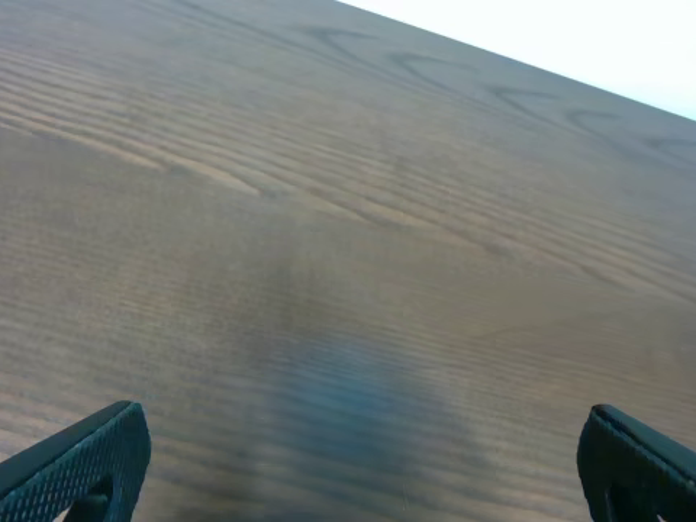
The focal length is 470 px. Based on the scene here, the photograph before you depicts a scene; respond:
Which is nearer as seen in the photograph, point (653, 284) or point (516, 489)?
point (516, 489)

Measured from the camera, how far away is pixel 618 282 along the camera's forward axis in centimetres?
35.2

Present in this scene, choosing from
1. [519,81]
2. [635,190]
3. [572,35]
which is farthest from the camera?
[572,35]

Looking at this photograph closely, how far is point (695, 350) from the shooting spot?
32.8cm

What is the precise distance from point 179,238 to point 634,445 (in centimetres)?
24.4

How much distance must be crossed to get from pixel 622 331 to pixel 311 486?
241 millimetres

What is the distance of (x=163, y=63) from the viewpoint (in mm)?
371

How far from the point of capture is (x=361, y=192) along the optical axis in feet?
1.10

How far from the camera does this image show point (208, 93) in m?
0.36

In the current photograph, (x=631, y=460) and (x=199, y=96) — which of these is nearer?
(x=631, y=460)

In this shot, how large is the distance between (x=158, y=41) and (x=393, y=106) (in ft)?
0.67

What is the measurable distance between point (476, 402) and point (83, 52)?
0.37 meters

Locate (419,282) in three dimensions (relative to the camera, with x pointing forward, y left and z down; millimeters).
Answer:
(297, -45, 13)

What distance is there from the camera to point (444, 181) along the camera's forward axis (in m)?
0.37

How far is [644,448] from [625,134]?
558 millimetres

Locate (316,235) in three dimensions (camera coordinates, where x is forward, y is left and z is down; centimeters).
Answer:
(29.8, 2.0, -1.6)

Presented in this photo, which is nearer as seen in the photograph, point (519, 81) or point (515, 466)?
point (515, 466)

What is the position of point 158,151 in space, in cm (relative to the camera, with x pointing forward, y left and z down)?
(30.8, 12.3, -7.1)

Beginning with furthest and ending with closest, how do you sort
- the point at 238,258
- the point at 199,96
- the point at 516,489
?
1. the point at 199,96
2. the point at 238,258
3. the point at 516,489

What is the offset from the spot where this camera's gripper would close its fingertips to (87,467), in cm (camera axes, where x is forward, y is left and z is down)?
(-1.8, 4.4, 0.0)

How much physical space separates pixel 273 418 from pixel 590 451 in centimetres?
15.7

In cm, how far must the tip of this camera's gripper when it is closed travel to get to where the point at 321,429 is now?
13.5

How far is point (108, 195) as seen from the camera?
275mm

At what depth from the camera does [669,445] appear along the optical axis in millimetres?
72

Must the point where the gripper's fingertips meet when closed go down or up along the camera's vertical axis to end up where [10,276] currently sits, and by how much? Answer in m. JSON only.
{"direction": "up", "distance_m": 0.027}

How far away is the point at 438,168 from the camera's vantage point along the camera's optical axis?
38.1cm

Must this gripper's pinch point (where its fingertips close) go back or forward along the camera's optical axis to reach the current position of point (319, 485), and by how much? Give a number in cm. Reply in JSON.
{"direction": "forward", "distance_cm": 11.1}
